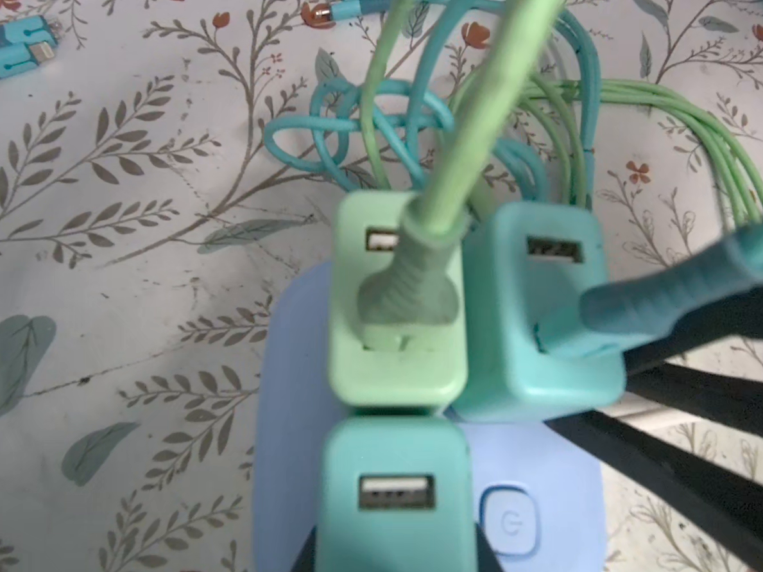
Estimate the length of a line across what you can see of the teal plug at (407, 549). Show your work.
True size ≈ 2.6 cm
Opposite edges: (315, 551), (476, 549)
Size in pixels = √((476 - 315)² + (551 - 549)²) = 161 px
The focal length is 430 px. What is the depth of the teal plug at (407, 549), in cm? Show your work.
Depth = focal length × true size / size in pixels = 430 × 2.6 / 161 = 6.9 cm
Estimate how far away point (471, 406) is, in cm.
9.3
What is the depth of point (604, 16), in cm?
22.4
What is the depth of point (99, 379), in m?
0.14
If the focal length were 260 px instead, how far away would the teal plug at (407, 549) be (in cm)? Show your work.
Depth = focal length × true size / size in pixels = 260 × 2.6 / 161 = 4.2 cm
